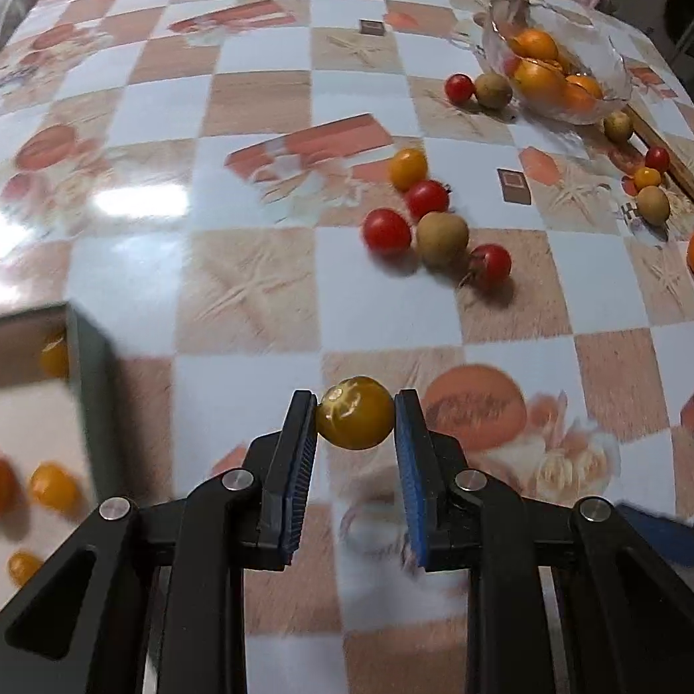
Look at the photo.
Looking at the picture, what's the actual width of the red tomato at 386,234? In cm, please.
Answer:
2.3 cm
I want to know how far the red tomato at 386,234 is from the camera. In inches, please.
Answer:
7.2 in
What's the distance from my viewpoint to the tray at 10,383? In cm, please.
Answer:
14.5 cm
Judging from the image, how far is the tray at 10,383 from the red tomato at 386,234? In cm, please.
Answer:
20.0 cm
